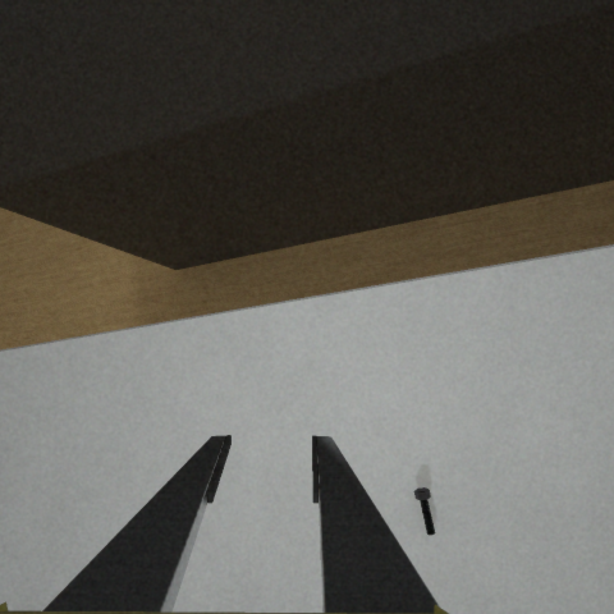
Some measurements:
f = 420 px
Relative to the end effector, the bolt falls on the right.
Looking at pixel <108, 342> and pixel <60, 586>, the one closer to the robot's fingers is pixel <108, 342>.
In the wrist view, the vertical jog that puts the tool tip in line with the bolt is 11.4 cm down.
